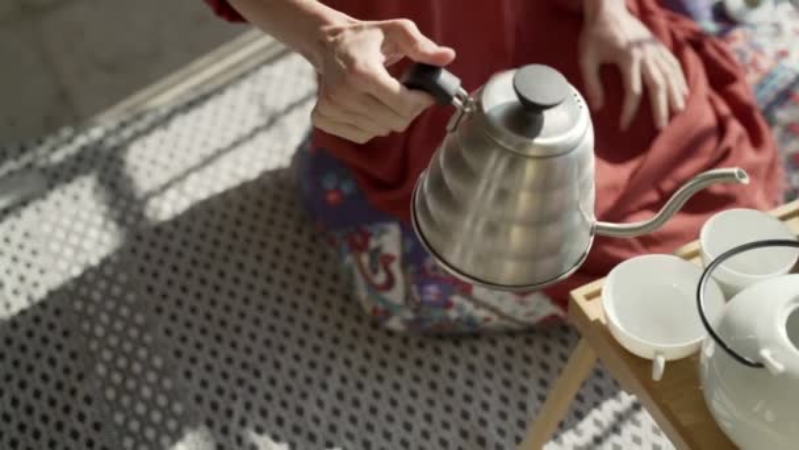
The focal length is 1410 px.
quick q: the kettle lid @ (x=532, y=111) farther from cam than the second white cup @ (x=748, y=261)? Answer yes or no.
no
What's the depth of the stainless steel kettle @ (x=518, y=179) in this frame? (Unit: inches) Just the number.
38.5
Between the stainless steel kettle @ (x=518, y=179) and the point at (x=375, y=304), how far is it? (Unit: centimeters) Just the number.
69.3
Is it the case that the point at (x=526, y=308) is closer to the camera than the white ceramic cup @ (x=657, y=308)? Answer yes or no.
no
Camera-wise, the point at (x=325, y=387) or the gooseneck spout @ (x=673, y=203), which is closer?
gooseneck spout @ (x=673, y=203)
